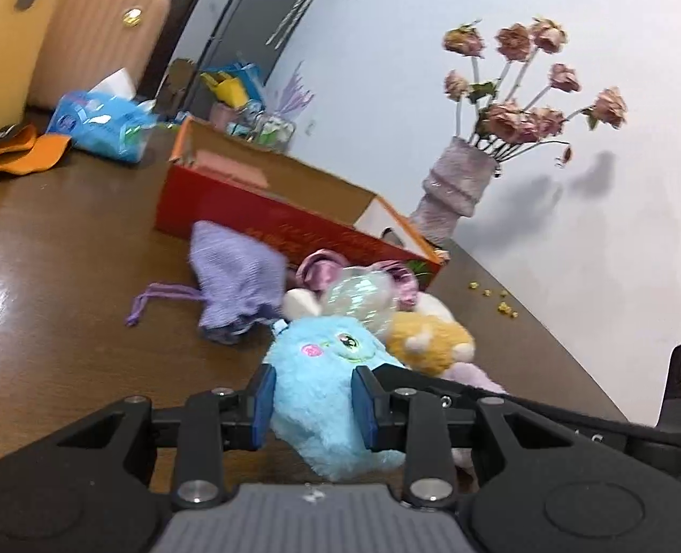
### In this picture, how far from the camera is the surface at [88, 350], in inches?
7.9 in

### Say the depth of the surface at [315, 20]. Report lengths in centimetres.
243.7 cm

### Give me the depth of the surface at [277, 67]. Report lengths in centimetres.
282.4 cm

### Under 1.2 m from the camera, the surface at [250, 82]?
No

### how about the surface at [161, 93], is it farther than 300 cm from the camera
Yes

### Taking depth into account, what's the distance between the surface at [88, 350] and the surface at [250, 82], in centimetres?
270.5 cm

